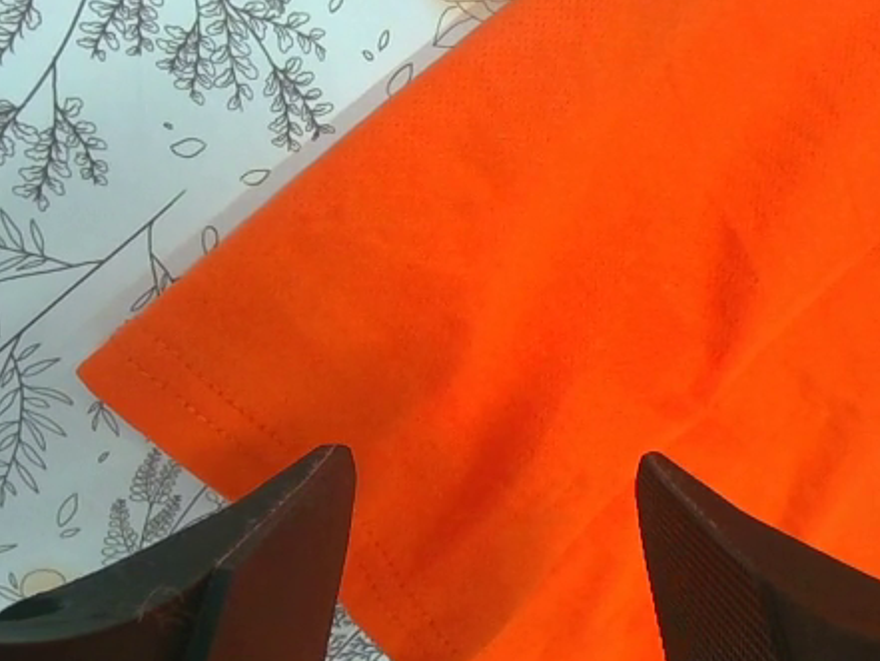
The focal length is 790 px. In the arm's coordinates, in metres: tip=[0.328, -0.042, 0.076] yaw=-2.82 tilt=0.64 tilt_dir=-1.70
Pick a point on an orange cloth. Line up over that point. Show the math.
Orange cloth: pixel (775, 202)
Where the gripper would land: (426, 387)
Gap right in the picture ≈ 0.099 m
Gap up in the picture ≈ 0.043 m
Picture right, in the arm's axes = (cos(yaw), sin(yaw)) = (cos(-2.82), sin(-2.82)) = (-0.949, -0.316)
Picture up, in the arm's axes = (-sin(yaw), cos(yaw)) = (0.316, -0.949)
Move = gap right · picture right + gap up · picture up = 0.099 · (-0.949, -0.316) + 0.043 · (0.316, -0.949) = (-0.080, -0.072) m
New position = tip + move = (0.328, -0.042) + (-0.080, -0.072) = (0.248, -0.114) m
Length of the move = √((-0.080)² + (-0.072)²) = 0.108 m
Lined up before the move (within 0.02 m)? 0.108 ≥ 0.02, so no
